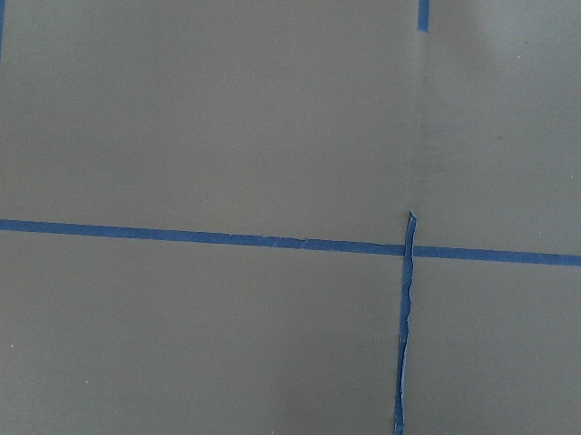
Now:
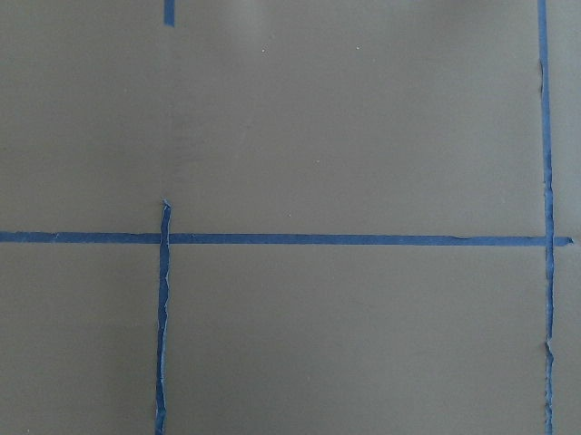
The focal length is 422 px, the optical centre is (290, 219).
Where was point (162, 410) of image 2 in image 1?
[401, 425]
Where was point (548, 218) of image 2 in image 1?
out of view
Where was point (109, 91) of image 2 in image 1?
[360, 99]
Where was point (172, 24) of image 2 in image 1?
[425, 30]
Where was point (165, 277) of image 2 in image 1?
[408, 291]
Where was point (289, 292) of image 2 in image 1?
[535, 314]
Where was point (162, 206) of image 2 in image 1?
[408, 217]
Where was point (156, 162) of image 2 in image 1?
[404, 172]
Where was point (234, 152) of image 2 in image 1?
[484, 164]
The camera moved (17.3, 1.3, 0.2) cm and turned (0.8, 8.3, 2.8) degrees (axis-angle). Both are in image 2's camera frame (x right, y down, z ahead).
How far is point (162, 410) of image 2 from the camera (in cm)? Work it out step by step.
Match in image 1: (401, 425)
Lens distortion: small
Without the rotation = (401, 425) rotated by (-0.8, -8.3, -2.8) degrees = (348, 422)
Disparity in x = 348 - 162 = 186 px
Pixels from centre = 348 - 290 = 58 px
Depth = (focal length * move right - pixels from centre * move ahead) / disparity = (422 * 17.3 - 58 * 0.2) / 186 = (7300.6 - 11.6) / 186 = 7289 / 186 = 39.2 cm
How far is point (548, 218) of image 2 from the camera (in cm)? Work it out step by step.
Match in image 1: out of view, so can't triangulate
Depth ~ 45.4 cm
